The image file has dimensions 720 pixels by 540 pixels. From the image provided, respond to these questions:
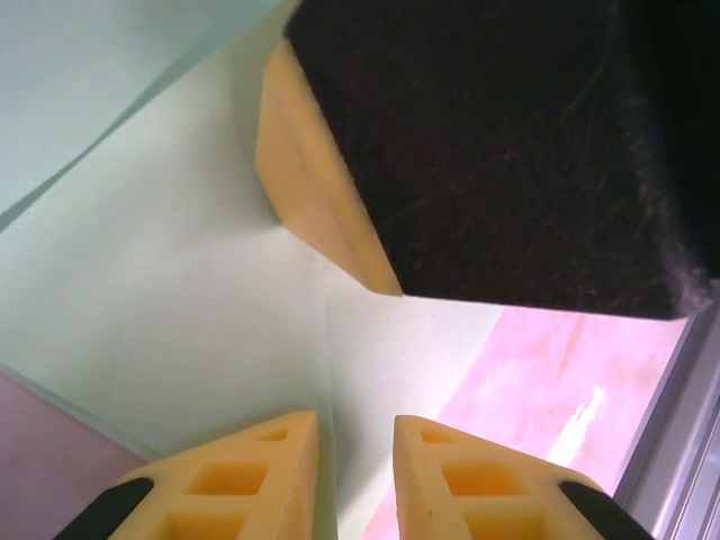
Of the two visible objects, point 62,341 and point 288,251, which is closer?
point 62,341

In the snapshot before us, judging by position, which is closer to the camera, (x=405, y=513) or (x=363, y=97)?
(x=363, y=97)

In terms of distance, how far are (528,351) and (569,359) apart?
2.3 cm

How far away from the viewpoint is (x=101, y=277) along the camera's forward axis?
75 millimetres

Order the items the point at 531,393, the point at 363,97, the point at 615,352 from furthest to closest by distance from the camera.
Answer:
the point at 615,352 > the point at 531,393 > the point at 363,97

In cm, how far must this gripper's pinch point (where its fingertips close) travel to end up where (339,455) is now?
1.0

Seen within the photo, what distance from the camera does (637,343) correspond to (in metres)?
0.173

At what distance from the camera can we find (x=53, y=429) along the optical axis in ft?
0.233

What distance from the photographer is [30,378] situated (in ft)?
0.228

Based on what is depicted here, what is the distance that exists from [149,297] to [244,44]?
0.053 metres

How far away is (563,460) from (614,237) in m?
0.132

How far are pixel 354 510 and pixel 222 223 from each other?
7.2 centimetres

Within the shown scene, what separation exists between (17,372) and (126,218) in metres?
0.029

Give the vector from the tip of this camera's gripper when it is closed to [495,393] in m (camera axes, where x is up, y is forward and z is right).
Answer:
(0.000, 0.034, 0.041)

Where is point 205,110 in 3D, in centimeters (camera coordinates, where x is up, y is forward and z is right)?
(3.1, 8.4, -2.8)

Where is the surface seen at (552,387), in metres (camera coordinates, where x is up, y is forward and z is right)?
(-0.037, 0.143, 0.065)

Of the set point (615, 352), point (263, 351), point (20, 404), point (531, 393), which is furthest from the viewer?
point (615, 352)

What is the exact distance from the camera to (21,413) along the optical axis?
0.069 meters

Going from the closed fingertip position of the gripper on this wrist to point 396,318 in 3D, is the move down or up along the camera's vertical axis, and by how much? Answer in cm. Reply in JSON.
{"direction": "up", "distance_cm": 2.3}

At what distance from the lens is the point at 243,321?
8.8 centimetres

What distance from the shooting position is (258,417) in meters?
0.090

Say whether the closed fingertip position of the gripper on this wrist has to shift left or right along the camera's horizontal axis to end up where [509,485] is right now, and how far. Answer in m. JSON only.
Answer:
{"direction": "right", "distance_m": 0.023}

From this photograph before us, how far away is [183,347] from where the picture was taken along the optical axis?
0.082 metres

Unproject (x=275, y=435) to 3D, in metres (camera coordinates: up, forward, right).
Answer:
(-0.030, 0.081, -0.014)

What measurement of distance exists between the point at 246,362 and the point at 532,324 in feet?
0.300

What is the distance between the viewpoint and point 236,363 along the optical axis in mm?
87

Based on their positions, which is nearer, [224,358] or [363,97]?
[363,97]
